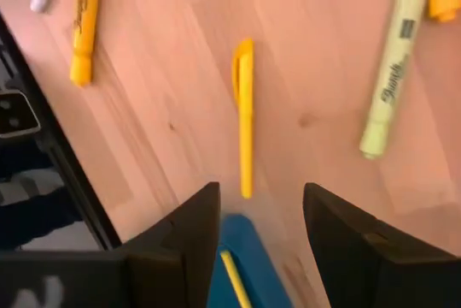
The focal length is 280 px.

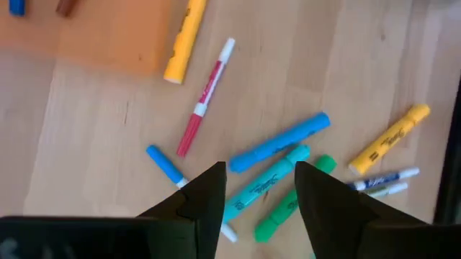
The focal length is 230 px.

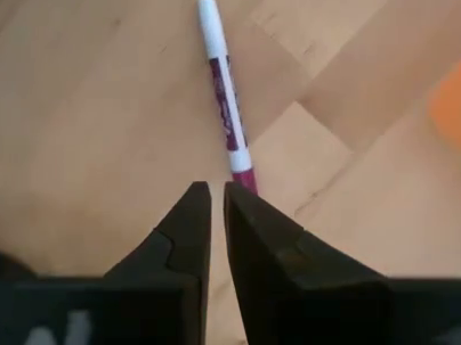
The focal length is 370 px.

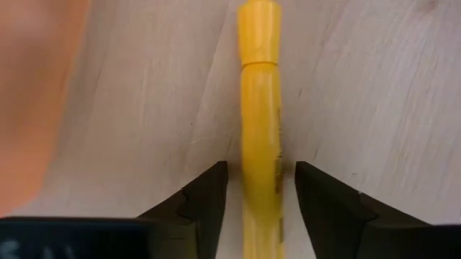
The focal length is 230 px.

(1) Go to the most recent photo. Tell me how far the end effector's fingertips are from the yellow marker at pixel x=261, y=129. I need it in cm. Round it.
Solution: From the fingertips, the distance to the yellow marker at pixel x=261, y=129 comes to 3 cm.
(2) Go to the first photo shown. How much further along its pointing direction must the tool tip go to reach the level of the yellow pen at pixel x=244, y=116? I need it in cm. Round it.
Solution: The remaining forward travel before the fingers are even with the yellow pen at pixel x=244, y=116 is 14 cm.
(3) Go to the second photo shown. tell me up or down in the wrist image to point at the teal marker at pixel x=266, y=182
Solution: Judging by the wrist camera, the tool tip reaches alignment with the teal marker at pixel x=266, y=182 by moving down.
